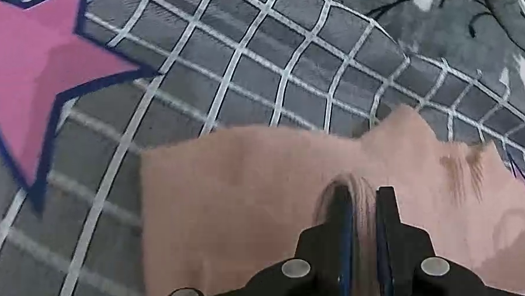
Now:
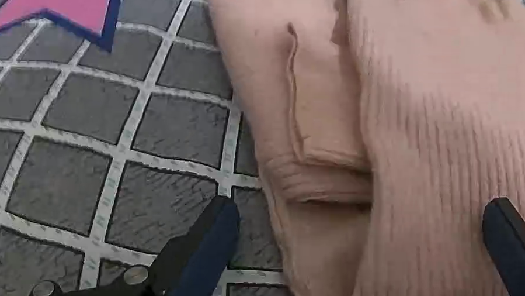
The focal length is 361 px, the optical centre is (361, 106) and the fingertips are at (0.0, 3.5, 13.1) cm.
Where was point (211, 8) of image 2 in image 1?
[143, 178]
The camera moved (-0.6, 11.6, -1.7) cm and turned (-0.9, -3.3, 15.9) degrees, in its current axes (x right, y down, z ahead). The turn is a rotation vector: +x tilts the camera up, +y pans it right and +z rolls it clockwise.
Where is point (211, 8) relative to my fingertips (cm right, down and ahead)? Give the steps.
Match in image 1: (143, 178)
Lens distortion: too large to triangulate
Depth by eye ≈ 17.5 cm
Right of the camera ≈ -8.0 cm
Down from the camera ≈ -5.2 cm
Offset = (right, down, depth) - fingertips = (-8.0, -5.2, 17.5) - (0.0, 3.5, 13.1) = (-8.0, -8.7, 4.4) cm
Is that point where the fingertips would close? no
